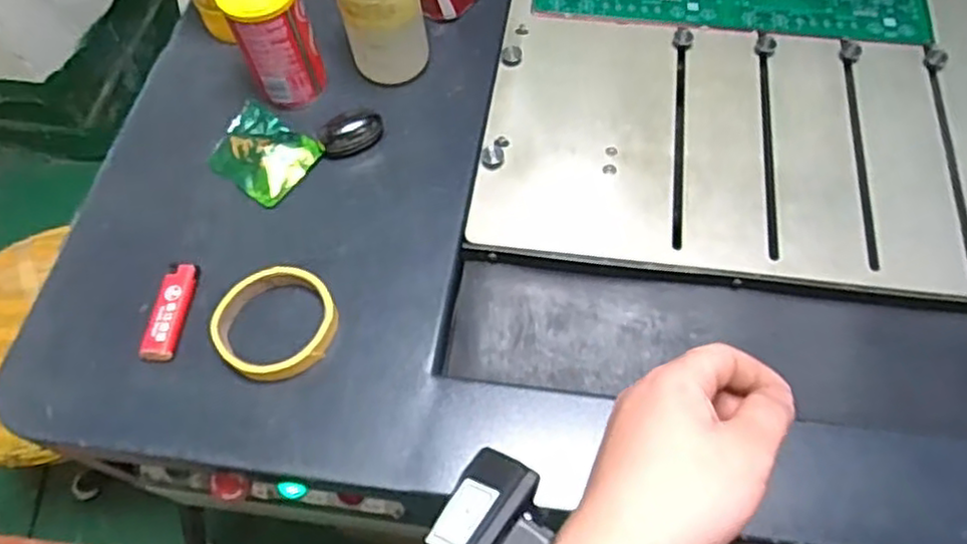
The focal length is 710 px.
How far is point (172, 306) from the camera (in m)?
0.564
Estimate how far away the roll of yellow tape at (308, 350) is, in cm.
55.9
